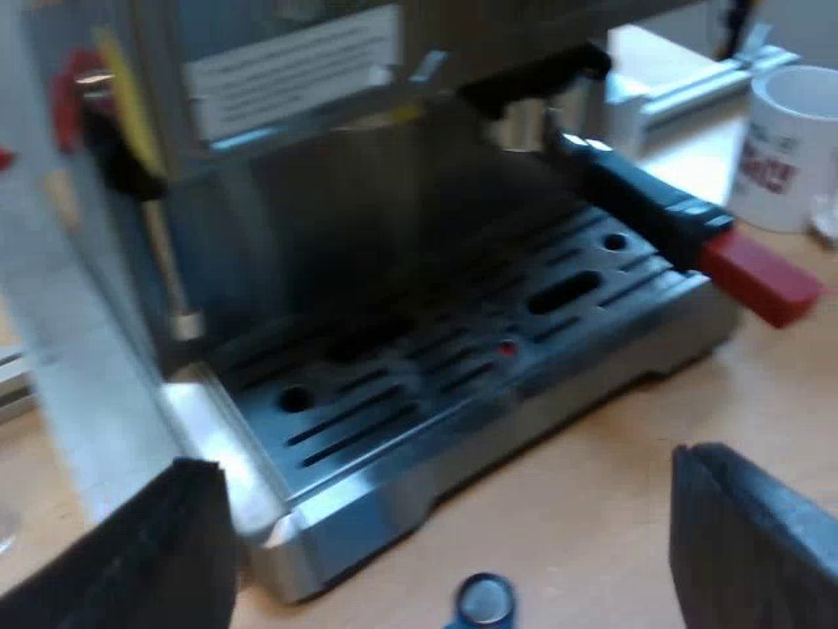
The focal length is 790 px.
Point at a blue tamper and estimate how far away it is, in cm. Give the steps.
Location: (485, 600)
Endpoints: (455, 600), (516, 600)
Apparent size = 516 - 455 = 61 px
Physical size: about 2.8 cm
Depth = focal length * physical size / apparent size = 790 * 2.8 / 61 = 36.3 cm
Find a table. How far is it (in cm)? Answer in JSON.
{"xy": [616, 459], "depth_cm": 44.5}
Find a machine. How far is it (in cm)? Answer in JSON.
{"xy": [327, 197], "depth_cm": 42.6}
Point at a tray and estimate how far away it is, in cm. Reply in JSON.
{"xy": [393, 439], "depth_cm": 38.7}
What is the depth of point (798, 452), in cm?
44.5
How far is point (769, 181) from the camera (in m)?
0.57
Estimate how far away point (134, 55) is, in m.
0.22
